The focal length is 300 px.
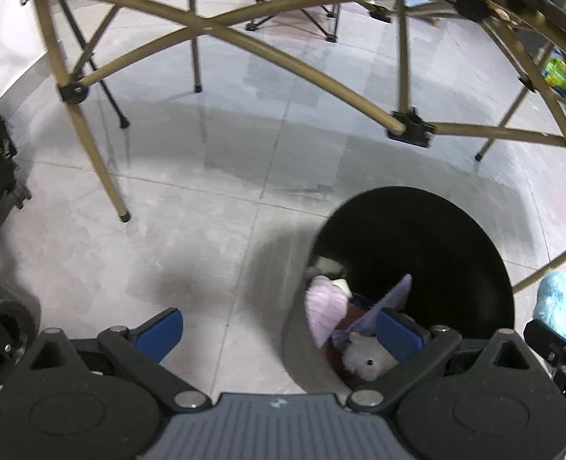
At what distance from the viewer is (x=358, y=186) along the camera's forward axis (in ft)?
2.06

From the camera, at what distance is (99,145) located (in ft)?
2.04

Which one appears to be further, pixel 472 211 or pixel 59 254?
pixel 472 211

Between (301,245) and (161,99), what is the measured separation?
0.55m

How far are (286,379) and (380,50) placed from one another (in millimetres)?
1162

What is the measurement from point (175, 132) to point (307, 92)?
37.5 centimetres

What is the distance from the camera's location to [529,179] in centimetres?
75.0

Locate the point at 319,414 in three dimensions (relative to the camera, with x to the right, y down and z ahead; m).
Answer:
(0.008, 0.038, 0.054)

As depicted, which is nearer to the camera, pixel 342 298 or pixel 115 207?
pixel 342 298

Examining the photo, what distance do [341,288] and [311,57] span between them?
2.601 feet

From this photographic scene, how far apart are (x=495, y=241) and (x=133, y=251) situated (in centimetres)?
79.5

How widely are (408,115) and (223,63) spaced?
0.75 meters

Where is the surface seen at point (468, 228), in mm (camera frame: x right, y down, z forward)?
(195, -3, 276)

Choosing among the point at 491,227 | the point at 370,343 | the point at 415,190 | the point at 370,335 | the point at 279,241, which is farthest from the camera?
the point at 491,227

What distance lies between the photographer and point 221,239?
1.758 ft

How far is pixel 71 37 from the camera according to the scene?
95.7 cm

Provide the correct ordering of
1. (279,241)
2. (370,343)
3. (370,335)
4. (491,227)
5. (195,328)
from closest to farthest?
(370,343), (370,335), (195,328), (279,241), (491,227)

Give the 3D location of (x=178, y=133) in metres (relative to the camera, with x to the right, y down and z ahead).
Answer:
(-0.245, -0.228, 0.656)

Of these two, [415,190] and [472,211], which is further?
[472,211]

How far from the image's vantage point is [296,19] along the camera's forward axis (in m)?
1.06

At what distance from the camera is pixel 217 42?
2.939 feet

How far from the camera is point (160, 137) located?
647 millimetres

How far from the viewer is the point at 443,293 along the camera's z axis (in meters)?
0.34
